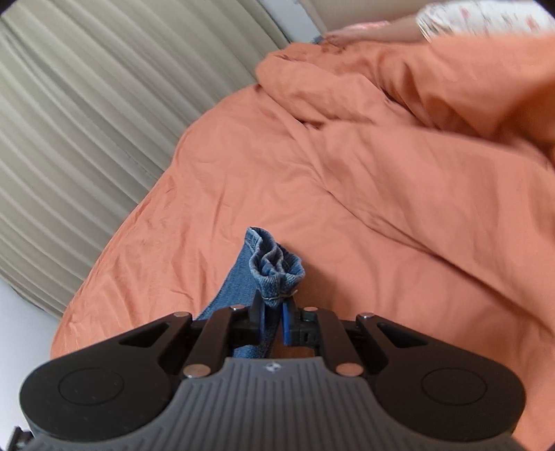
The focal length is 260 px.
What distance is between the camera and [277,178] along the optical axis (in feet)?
1.210

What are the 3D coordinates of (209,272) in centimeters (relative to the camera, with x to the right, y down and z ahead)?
(-10.4, 5.1, 37.6)

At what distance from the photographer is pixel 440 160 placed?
16.3 centimetres

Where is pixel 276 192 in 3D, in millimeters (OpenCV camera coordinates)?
(-4, -62, 358)

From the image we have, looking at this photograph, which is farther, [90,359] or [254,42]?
[254,42]

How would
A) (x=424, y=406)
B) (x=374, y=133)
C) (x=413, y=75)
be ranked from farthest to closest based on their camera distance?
(x=374, y=133)
(x=413, y=75)
(x=424, y=406)

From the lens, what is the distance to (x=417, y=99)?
7.88 inches

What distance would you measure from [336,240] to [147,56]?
146.3cm

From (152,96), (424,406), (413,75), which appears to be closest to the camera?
(424,406)

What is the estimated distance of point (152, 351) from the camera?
62mm

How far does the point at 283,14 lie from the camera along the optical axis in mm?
1066

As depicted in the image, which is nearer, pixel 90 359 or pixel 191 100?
pixel 90 359

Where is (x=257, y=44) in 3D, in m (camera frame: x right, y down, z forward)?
(-0.132, -1.152, 1.248)

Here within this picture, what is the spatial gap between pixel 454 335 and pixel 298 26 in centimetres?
155.2

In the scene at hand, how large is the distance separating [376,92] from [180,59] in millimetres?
1330

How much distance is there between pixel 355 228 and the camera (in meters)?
0.260

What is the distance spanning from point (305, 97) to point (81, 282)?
1789 millimetres

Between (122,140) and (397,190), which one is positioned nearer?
(397,190)

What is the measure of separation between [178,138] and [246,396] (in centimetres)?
151.4

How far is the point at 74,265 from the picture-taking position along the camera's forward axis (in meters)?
1.315

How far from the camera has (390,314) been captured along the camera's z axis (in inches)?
7.66

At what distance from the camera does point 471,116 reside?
13.8cm

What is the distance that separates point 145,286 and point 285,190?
0.337 meters
